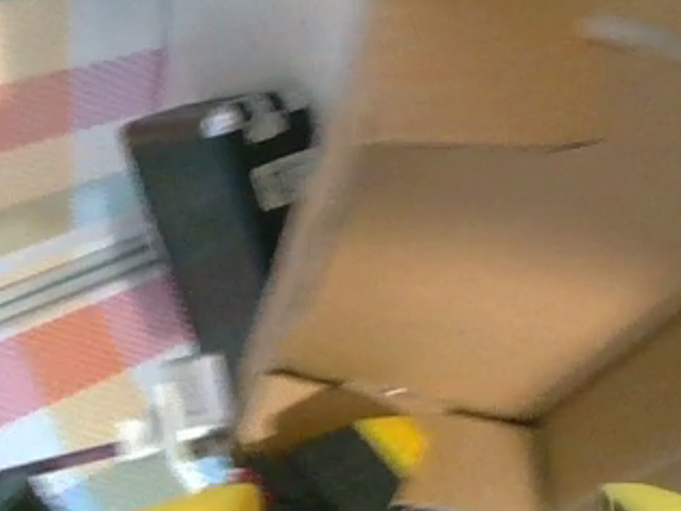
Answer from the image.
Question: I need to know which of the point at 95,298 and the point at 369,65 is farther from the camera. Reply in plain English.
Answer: Out of the point at 95,298 and the point at 369,65, the one further from the camera is the point at 95,298.

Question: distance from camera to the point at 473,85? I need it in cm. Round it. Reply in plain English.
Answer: The distance from the camera to the point at 473,85 is 17 centimeters.

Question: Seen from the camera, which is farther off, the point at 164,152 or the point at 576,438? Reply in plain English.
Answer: Ranking the point at 164,152 and the point at 576,438 by depth, the farther comes out as the point at 164,152.

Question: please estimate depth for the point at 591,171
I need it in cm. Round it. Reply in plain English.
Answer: The z-distance from the camera to the point at 591,171 is 24 centimeters.

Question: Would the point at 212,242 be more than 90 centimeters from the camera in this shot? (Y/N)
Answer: N

